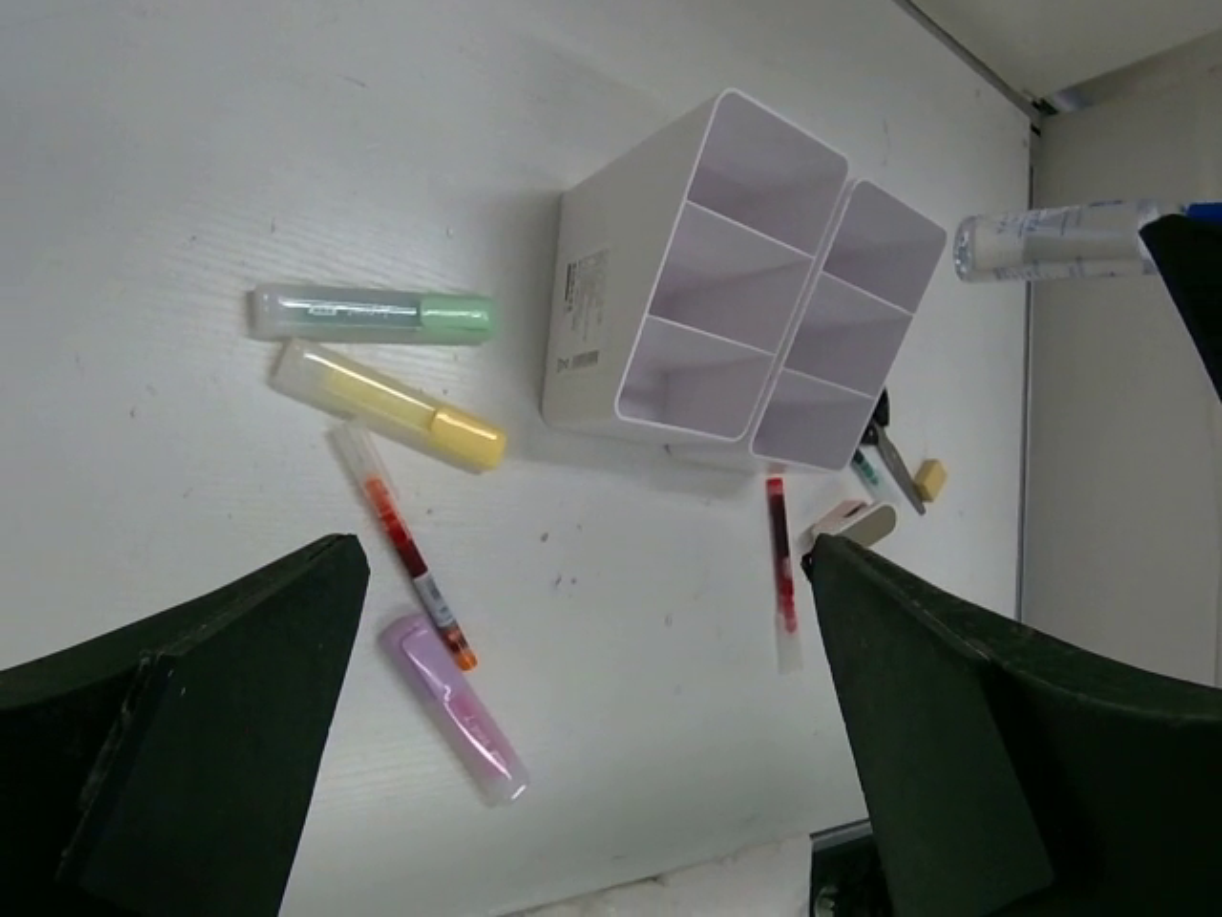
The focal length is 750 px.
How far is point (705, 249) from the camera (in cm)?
39.2
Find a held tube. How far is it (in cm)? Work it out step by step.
Pixel: (1051, 241)
Opposite edges: (1085, 206), (1090, 278)
Size in pixels = sqrt((1090 - 1085)^2 + (278 - 206)^2) = 72 px
Physical size ≈ 3.2 cm
Depth = focal length * physical size / size in pixels = 750 * 3.2 / 72 = 33.3 cm
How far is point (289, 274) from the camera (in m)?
0.344
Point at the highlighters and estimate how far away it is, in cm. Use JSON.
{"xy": [388, 404], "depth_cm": 35.8}
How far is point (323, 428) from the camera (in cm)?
35.2
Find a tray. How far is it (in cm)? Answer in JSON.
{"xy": [577, 316], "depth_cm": 40.1}
